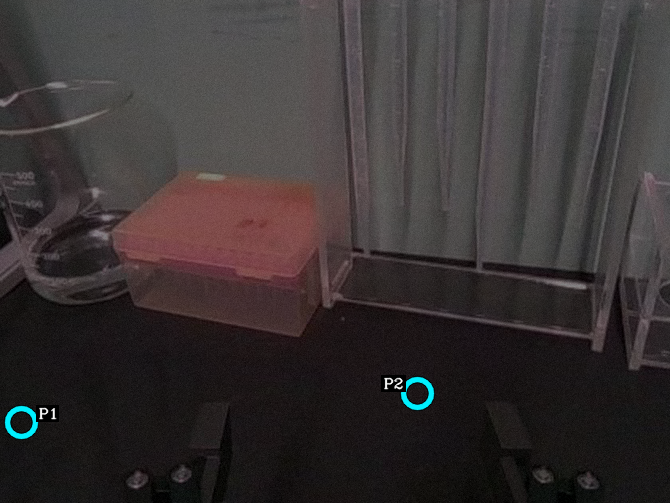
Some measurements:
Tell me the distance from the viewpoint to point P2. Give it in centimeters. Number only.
31.0
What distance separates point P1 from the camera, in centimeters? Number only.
30.9
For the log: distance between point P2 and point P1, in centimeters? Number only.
19.4
